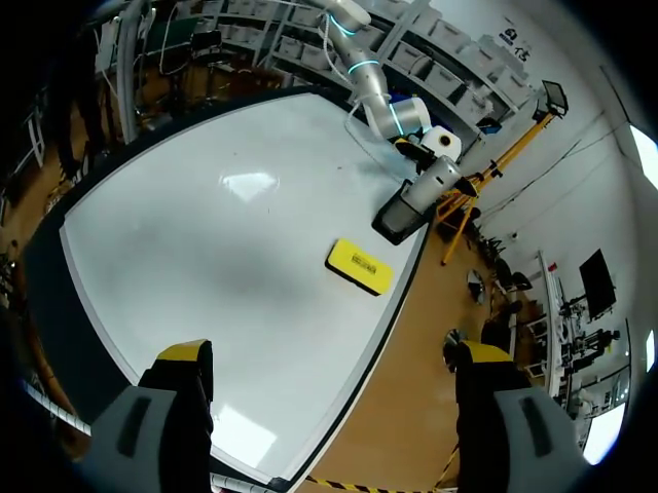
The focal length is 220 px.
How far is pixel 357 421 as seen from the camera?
89.1 cm

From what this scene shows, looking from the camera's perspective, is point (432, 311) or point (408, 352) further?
point (432, 311)

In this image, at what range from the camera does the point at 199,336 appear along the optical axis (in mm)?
220

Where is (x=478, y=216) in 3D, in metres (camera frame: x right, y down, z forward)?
(1.393, -0.343, 1.747)

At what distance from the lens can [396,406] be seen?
100.7 centimetres

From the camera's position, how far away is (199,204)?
0.299m

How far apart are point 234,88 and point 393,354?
269.5 cm

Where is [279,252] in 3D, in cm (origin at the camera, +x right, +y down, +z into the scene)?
(-8.4, 0.1, 32.2)

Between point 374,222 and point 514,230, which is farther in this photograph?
point 514,230

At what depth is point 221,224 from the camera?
0.302 m

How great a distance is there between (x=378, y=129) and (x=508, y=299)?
9.039 ft

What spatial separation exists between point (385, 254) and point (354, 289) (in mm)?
107

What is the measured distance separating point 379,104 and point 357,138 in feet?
0.454

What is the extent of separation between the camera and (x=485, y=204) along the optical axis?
212.6 centimetres

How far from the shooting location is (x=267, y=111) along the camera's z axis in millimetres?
491

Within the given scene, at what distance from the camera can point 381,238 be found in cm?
42.6

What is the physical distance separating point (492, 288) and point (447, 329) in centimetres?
115.1

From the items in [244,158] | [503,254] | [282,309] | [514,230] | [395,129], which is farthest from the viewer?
[503,254]

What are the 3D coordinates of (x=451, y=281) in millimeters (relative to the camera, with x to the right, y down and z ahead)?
(1032, 267, 1699)

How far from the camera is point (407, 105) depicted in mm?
452

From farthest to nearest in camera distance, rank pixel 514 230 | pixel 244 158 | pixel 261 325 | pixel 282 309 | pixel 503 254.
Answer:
pixel 503 254, pixel 514 230, pixel 244 158, pixel 282 309, pixel 261 325

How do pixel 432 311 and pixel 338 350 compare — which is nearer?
pixel 338 350

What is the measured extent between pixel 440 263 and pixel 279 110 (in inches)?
67.44
